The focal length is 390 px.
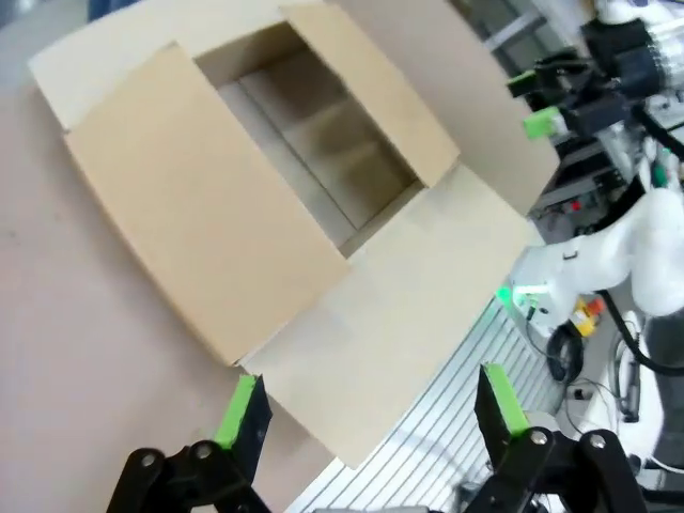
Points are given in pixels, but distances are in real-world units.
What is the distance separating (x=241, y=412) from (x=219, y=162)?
209 millimetres

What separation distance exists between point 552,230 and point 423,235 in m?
1.819

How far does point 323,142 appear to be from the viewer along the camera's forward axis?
0.484 meters

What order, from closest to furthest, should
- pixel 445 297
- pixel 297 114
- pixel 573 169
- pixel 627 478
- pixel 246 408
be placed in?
pixel 627 478
pixel 246 408
pixel 445 297
pixel 297 114
pixel 573 169

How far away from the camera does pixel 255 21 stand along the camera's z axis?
360 mm

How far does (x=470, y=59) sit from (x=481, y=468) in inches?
33.14

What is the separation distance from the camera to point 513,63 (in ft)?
6.656

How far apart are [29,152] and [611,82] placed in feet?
1.981

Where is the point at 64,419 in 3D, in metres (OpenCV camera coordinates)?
(-0.283, 0.160, 0.300)

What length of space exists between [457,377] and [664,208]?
0.512 metres

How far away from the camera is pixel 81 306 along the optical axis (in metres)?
0.330

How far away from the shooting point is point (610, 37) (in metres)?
0.253

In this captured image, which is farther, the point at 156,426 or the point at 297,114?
the point at 297,114

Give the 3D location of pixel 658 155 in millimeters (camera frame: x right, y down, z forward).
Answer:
(1694, -572, 1522)

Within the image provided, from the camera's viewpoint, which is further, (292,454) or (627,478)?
(292,454)

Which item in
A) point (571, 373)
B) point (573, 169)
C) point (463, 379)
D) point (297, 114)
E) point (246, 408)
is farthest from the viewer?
point (573, 169)

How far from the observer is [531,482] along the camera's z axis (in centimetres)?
7.4

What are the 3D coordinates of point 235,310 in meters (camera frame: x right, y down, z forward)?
(-0.081, 0.036, 0.284)

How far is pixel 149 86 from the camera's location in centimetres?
26.1

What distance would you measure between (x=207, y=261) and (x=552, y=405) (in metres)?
0.910

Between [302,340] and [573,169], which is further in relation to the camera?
[573,169]

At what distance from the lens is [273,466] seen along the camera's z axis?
0.390 metres

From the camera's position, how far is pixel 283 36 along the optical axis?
416 millimetres
